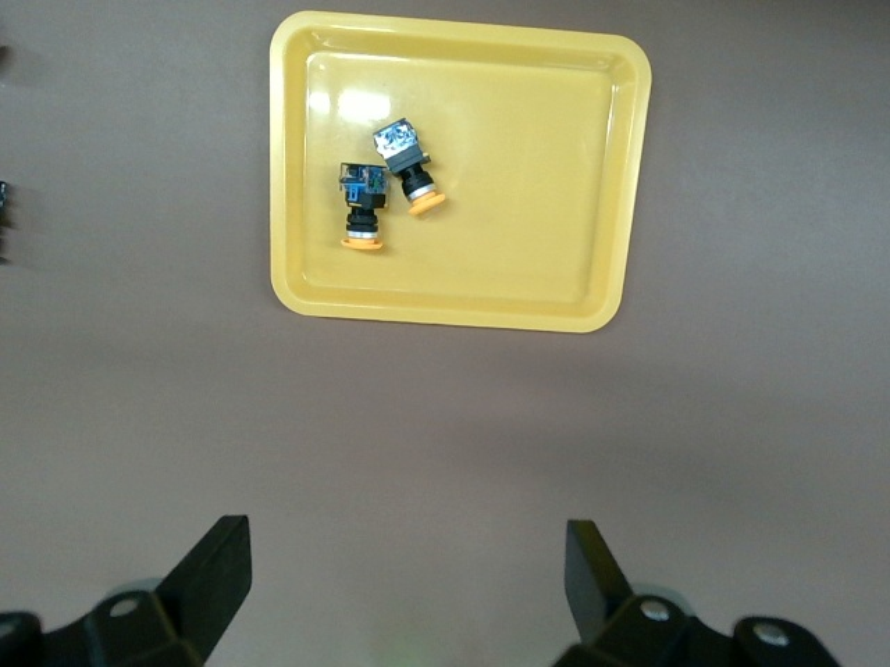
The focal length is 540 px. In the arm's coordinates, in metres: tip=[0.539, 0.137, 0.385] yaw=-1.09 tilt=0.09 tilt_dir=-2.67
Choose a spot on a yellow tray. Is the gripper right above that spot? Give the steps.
Yellow tray: pixel (526, 117)
Going straight down, the gripper lands at: (433, 320)
Error right in the picture: about 0.090 m
Error up in the picture: about 0.190 m
Picture right, in the arm's axes = (cos(yaw), sin(yaw)) = (cos(-1.09), sin(-1.09)) = (0.462, -0.887)
Picture up, in the arm's axes = (-sin(yaw), cos(yaw)) = (0.887, 0.462)
Move = error right * picture right + error up * picture up = 0.090 * (0.462, -0.887) + 0.190 * (0.887, 0.462) = (0.210, 0.008) m
Target = tip + move = (0.539, 0.137) + (0.210, 0.008) = (0.749, 0.145) m
Length of the move = sqrt(0.210^2 + 0.008^2) = 0.210 m
Lined up (within 0.02 m)? 0.210 >= 0.02, so no
